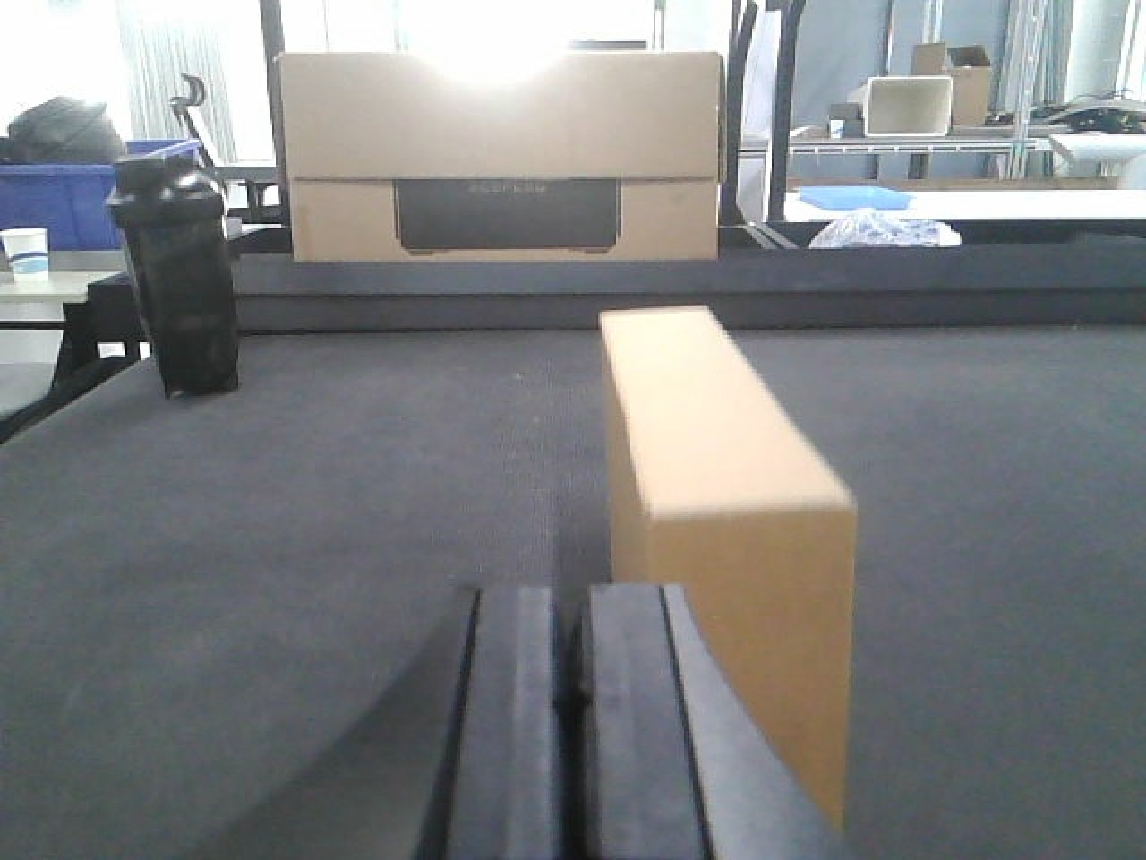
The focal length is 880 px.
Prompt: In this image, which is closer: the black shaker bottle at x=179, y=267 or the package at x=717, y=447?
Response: package

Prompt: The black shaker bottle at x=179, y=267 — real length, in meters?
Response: 0.199

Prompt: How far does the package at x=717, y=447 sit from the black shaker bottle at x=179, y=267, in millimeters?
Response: 595

